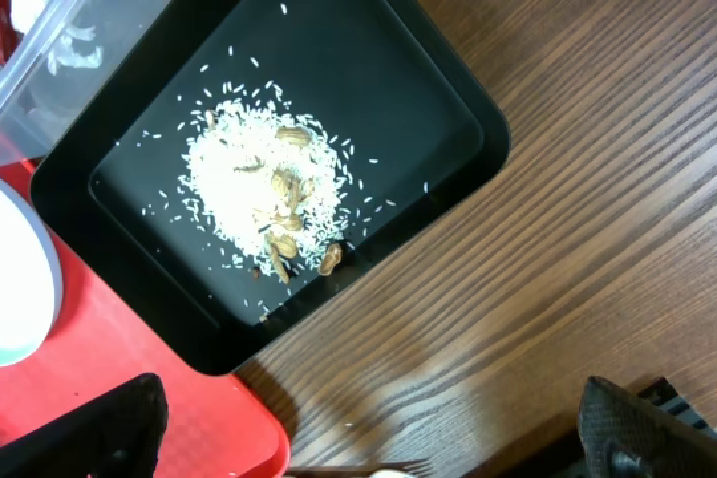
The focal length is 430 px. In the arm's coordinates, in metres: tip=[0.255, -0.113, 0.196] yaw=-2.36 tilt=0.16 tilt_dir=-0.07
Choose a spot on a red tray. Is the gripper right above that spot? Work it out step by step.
Red tray: pixel (223, 438)
Going straight down, the gripper lands at: (406, 198)
Offset right in the image ≈ -0.155 m
Offset up in the image ≈ -0.224 m
Image right, in the arm's axes = (cos(yaw), sin(yaw)) = (cos(-2.36), sin(-2.36)) = (-0.710, -0.704)
Image up, in the arm's axes = (-sin(yaw), cos(yaw)) = (0.704, -0.710)
Move = offset right · image right + offset up · image up = -0.155 · (-0.710, -0.704) + (-0.224) · (0.704, -0.710) = (-0.048, 0.268) m
New position = tip + move = (0.255, -0.113) + (-0.048, 0.268) = (0.207, 0.155) m
Length of the move = √((-0.048)² + 0.268²) = 0.272 m
Lined up (within 0.02 m)? 0.272 ≥ 0.02, so no
